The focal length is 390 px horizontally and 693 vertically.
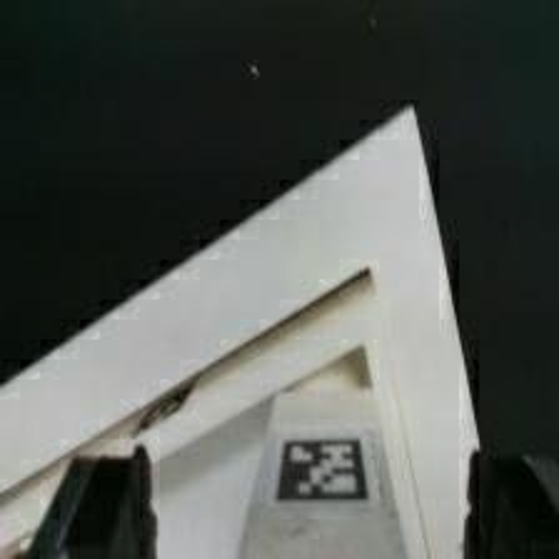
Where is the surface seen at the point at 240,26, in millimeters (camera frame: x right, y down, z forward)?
(-16, -51, 145)

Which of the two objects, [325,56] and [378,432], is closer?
[378,432]

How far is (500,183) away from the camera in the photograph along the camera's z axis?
138mm

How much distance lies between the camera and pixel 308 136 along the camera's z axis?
0.145 m

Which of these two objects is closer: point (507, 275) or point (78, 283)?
point (507, 275)

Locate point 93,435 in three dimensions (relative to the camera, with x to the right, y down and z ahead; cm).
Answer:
(-6.5, 3.1, 13.5)

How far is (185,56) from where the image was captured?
14.9 cm

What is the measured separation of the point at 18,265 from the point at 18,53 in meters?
0.048

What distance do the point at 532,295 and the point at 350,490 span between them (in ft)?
0.304

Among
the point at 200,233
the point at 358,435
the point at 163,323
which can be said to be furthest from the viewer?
the point at 200,233

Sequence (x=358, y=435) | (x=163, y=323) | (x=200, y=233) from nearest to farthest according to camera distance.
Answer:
(x=358, y=435) < (x=163, y=323) < (x=200, y=233)

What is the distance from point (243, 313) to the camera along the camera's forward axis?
0.407 ft

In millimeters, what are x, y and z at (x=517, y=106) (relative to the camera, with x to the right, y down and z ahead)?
(80, -32, 135)

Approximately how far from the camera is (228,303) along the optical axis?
0.124 meters

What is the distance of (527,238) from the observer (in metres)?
0.138

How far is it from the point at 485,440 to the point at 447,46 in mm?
81

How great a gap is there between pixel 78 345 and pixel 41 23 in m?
0.077

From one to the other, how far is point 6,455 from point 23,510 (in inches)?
0.50

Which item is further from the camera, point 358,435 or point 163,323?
point 163,323

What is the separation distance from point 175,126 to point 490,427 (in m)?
0.133

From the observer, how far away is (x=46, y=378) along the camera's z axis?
0.447 ft

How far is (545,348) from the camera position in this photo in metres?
0.140

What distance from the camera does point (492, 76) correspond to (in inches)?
5.32
